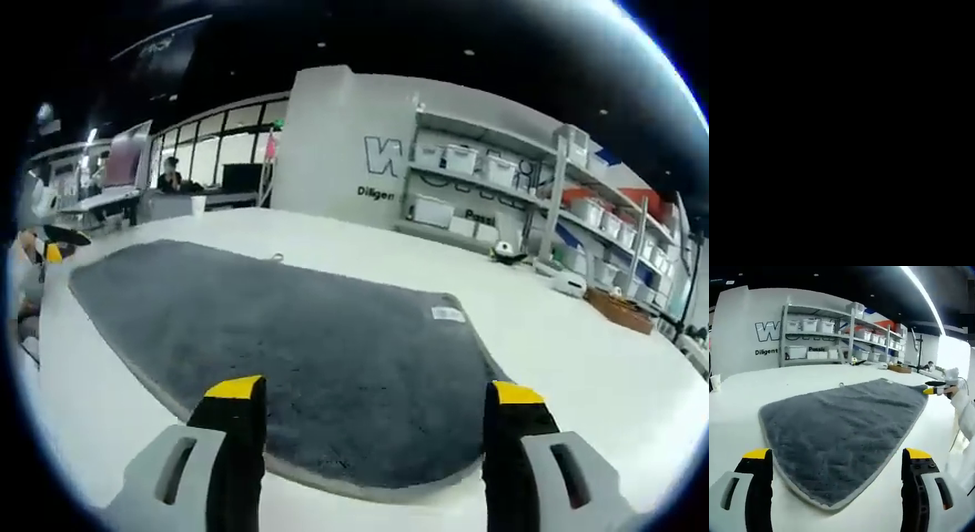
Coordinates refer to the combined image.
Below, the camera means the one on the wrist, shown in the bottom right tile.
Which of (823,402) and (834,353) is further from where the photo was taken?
(834,353)

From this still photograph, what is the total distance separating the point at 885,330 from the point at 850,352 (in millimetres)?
1757

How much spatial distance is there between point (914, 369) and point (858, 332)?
1.870m

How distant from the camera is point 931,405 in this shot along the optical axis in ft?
1.361

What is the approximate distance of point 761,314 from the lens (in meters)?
1.549

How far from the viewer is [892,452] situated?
0.607 feet

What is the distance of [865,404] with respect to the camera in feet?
1.152

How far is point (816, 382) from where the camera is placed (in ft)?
1.804

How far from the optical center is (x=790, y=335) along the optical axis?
7.149 feet

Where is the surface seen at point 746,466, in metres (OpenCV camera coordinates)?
(-0.076, 0.055, 0.060)

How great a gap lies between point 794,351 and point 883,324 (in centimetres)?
373.9

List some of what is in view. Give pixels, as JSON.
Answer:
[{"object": "long ceiling light strip", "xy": [926, 296]}, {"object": "wide white tabletop", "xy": [722, 421]}, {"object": "small white cup", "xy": [715, 381]}, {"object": "metal shelving rack", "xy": [822, 335]}]

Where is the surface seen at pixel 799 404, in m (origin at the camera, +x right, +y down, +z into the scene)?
(-0.122, 0.015, 0.318)

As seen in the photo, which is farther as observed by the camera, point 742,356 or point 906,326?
point 906,326

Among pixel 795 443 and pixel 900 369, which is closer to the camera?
pixel 795 443

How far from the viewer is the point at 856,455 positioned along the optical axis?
0.171 m

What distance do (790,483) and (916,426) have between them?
31.3 centimetres

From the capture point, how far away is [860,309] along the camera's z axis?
231.9 cm
